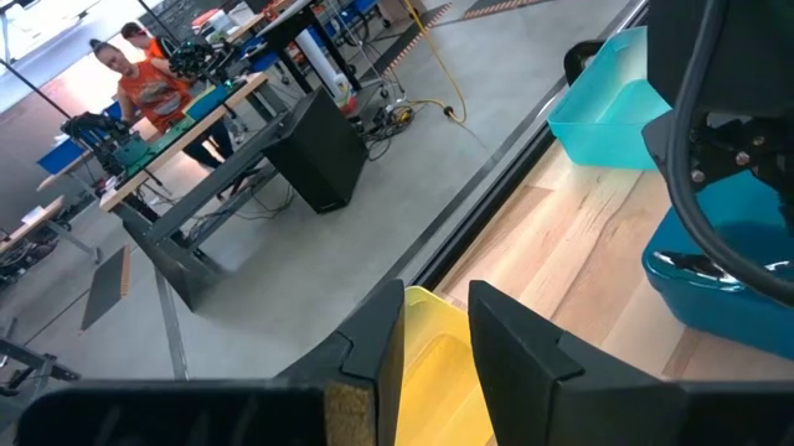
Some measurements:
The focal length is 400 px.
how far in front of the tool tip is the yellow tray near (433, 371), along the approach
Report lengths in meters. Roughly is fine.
Estimated 0.22 m.

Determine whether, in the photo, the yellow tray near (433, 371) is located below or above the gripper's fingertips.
The yellow tray near (433, 371) appears below the gripper's fingertips in the photo.

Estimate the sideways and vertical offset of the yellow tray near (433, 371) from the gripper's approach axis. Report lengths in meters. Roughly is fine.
It's 0.02 m right and 0.20 m down in the gripper's frame.

